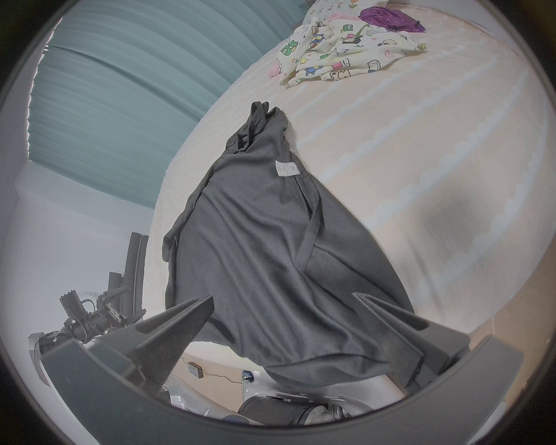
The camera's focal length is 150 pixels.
I want to know how far point <329, 191> is from point <307, 302>. Report lengths in centimetres.

12.3cm

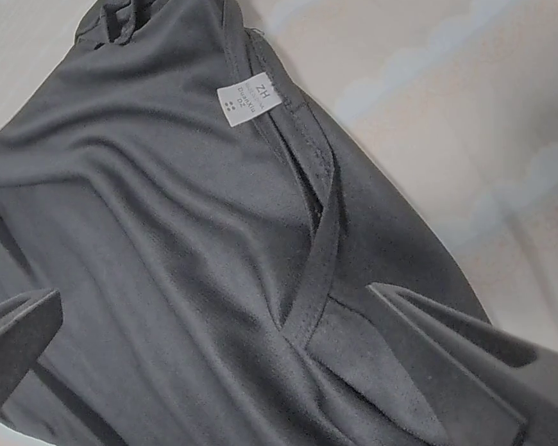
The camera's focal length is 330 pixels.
I want to know how far point <272, 434> is from point <109, 291>. Report lengths in centimetres.

14.2cm

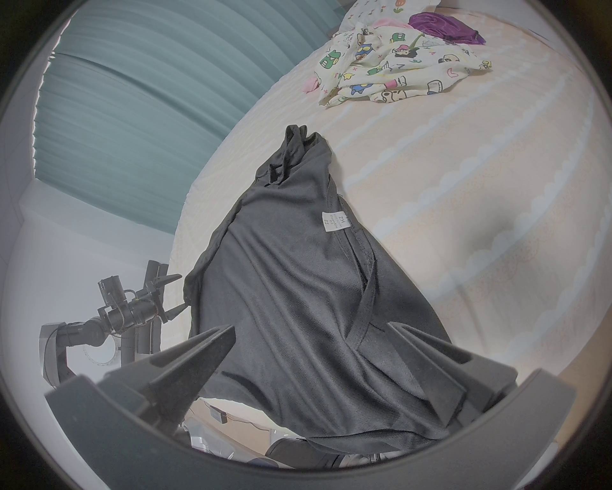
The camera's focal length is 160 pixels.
I want to know how far point <236, 230> is from point <363, 122>. Report lengths in centimetres.

31.7cm

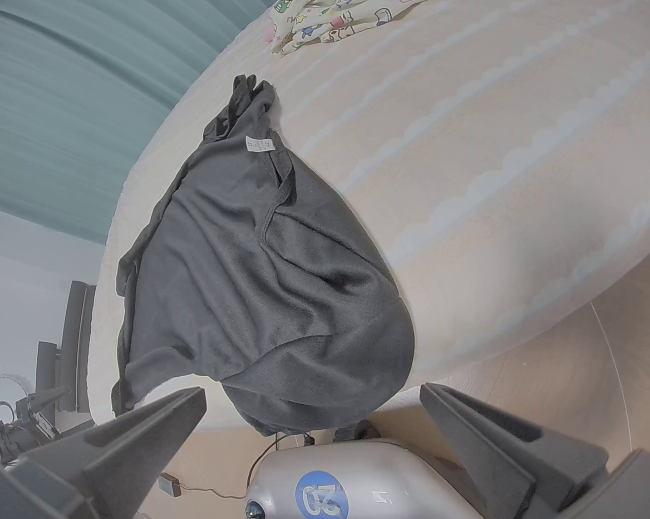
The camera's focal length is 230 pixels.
I want to know how far point <353, 93> is from point <435, 293>. Report lengths in centimetres.

22.0cm

